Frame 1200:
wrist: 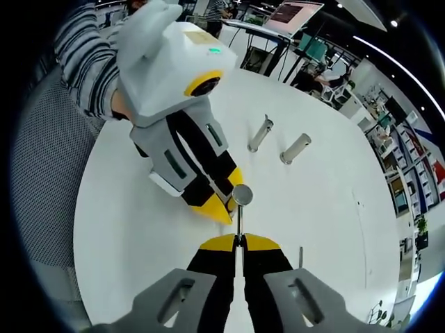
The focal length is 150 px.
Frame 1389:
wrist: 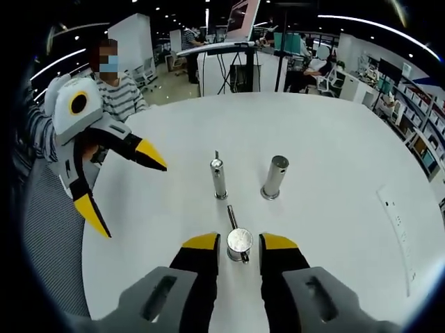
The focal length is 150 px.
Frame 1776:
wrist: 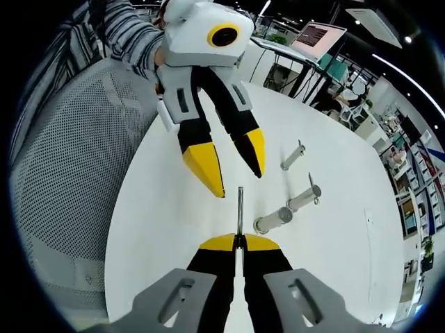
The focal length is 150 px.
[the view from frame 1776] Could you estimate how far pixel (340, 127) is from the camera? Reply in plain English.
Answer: It's roughly 0.515 m from the lens.
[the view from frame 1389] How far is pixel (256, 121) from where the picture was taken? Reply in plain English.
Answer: Looks like 0.321 m.
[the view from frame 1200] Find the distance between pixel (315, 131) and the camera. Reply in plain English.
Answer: 0.355 m from the camera.
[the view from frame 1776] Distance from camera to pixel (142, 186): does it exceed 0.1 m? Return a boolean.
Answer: true
